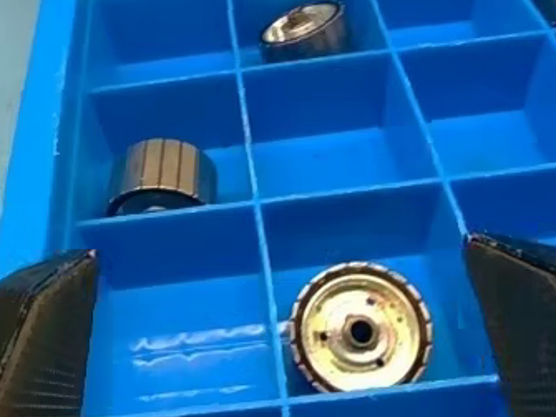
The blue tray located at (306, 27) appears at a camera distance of twenty-four centimetres.
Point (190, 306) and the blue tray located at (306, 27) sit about eleven centimetres from each other.
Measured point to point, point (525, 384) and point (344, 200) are ten centimetres apart.
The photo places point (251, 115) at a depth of twenty-three centimetres.
